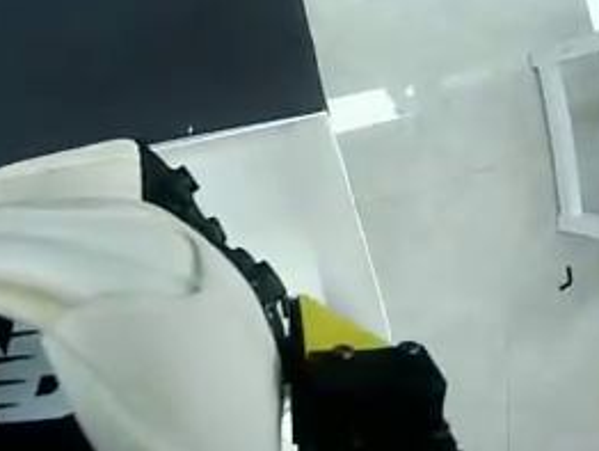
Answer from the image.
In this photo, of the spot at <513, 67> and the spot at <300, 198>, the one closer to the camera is the spot at <300, 198>.
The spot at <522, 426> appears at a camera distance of 5 feet.
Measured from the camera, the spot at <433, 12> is 4 feet away.
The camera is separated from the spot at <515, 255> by 4 feet.
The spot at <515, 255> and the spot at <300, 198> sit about 4 feet from each other.
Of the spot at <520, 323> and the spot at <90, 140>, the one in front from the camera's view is the spot at <90, 140>.
